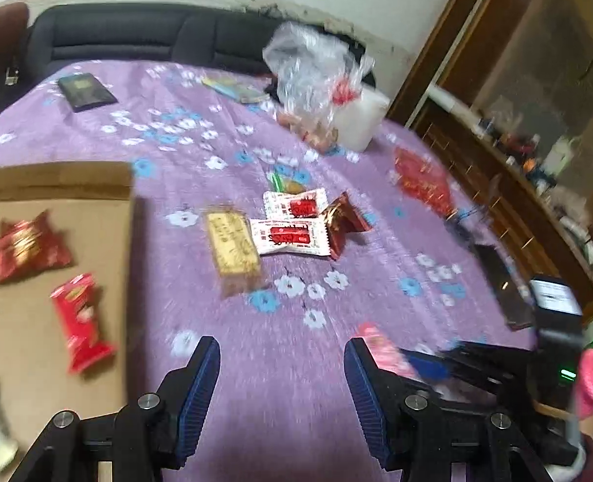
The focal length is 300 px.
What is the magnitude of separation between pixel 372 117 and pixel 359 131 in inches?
1.31

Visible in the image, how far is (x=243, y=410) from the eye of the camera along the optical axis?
0.550ft

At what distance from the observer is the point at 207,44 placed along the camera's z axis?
44.41 inches

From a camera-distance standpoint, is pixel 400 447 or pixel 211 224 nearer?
pixel 400 447

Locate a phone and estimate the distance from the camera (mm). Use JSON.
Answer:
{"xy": [505, 286], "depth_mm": 396}

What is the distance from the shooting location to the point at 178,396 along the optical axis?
7.5cm

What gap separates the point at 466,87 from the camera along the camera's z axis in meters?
1.272

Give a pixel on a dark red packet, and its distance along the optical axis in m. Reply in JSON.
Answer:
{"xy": [344, 223], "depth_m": 0.310}

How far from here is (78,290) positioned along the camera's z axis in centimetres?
15.8

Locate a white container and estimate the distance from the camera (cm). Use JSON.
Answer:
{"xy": [361, 120], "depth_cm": 46.5}

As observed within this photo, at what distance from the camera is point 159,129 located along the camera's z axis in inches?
13.87

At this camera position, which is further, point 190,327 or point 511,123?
point 511,123

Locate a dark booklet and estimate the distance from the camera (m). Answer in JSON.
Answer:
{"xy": [87, 92], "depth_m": 0.355}

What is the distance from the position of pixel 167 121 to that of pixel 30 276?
28.7 centimetres

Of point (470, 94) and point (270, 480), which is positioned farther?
point (470, 94)

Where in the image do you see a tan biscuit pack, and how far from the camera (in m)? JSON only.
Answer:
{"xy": [232, 245], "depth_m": 0.249}

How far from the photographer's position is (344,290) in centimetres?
27.5

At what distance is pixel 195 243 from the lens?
24.8cm

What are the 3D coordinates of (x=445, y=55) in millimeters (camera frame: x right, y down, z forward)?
(858, -1086, 1330)

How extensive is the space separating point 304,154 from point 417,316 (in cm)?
25.1

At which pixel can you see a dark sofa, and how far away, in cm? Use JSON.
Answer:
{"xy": [130, 37], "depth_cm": 98.3}

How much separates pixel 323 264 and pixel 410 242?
0.155m

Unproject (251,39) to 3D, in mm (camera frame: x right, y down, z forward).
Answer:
(-201, -978, 1204)
